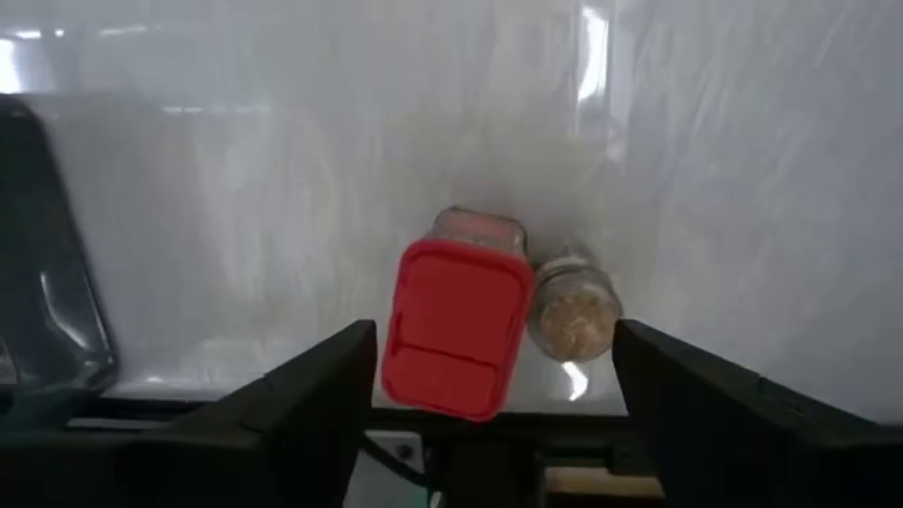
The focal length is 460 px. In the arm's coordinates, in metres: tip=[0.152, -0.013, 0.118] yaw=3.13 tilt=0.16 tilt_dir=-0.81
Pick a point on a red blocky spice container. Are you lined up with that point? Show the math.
Red blocky spice container: at (455, 328)
Going straight down, the gripper lands at: (500, 295)
Error right in the picture ~ -0.014 m
Error up in the picture ~ -0.010 m
Picture right, in the arm's axes = (cos(yaw), sin(yaw)) = (cos(3.13), sin(3.13)) = (-1.000, 0.012)
Picture up, in the arm's axes = (-sin(yaw), cos(yaw)) = (-0.012, -1.000)
Move = error right * picture right + error up * picture up = -0.014 * (-1.000, 0.012) + (-0.010) * (-0.012, -1.000) = (0.014, 0.010) m
New position = tip + move = (0.152, -0.013) + (0.014, 0.010) = (0.166, -0.003) m
Length of the move = sqrt(0.014**2 + 0.010**2) = 0.017 m
Lined up (within 0.02 m)? 0.017 < 0.02, so yes
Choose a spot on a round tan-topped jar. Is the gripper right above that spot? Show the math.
Round tan-topped jar: at (573, 306)
Going straight down, the gripper lands at: (500, 295)
Error right in the picture ~ 0.028 m
Error up in the picture ~ -0.016 m
Picture right, in the arm's axes = (cos(yaw), sin(yaw)) = (cos(3.13), sin(3.13)) = (-1.000, 0.012)
Picture up, in the arm's axes = (-sin(yaw), cos(yaw)) = (-0.012, -1.000)
Move = error right * picture right + error up * picture up = 0.028 * (-1.000, 0.012) + (-0.016) * (-0.012, -1.000) = (-0.028, 0.016) m
New position = tip + move = (0.152, -0.013) + (-0.028, 0.016) = (0.124, 0.003) m
Length of the move = sqrt((-0.028)**2 + 0.016**2) = 0.032 m
Lined up (within 0.02 m)? 0.032 >= 0.02, so no
